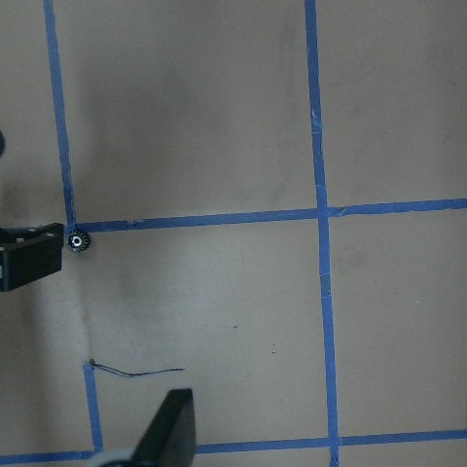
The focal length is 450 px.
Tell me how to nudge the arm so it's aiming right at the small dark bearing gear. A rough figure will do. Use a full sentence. Pointing the fingers straight at the small dark bearing gear calls for a shift of 0.22 meters to the left and 0.02 meters up.
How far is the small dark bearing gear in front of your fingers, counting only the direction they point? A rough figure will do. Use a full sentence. The fingertips would draw even with the small dark bearing gear after a forward move of 0.28 meters.
